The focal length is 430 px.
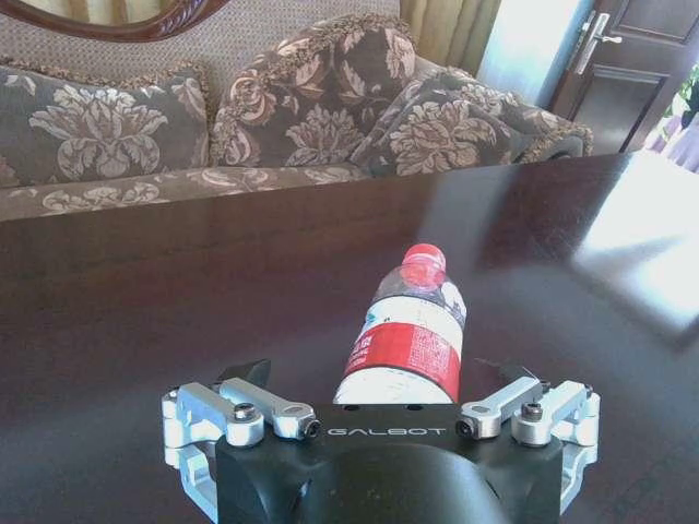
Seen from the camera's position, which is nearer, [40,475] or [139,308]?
[40,475]

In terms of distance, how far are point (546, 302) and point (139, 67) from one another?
4.332ft

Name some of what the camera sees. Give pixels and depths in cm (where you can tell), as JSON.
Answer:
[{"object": "sofa cushions", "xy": [296, 109], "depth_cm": 133.8}, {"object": "bottle", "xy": [406, 333]}]

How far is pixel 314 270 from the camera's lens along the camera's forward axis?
35.4cm

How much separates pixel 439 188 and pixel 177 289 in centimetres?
33.2

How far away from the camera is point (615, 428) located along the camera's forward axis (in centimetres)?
28.5

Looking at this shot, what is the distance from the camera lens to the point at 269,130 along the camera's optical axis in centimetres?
131.5

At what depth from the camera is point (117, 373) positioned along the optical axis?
9.71 inches

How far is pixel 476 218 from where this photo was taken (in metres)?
0.479

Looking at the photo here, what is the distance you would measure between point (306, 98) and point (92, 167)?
641mm

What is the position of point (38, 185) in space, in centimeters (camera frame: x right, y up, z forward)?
(-76.8, 20.2, 105.2)

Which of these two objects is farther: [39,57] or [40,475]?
[39,57]

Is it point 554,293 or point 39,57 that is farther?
point 39,57

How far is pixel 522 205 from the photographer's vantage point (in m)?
0.528

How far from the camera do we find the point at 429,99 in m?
1.255

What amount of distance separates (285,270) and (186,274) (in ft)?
0.246

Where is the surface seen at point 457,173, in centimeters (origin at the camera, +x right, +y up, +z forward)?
(13.9, 12.3, 56.1)

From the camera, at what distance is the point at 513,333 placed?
0.342 m
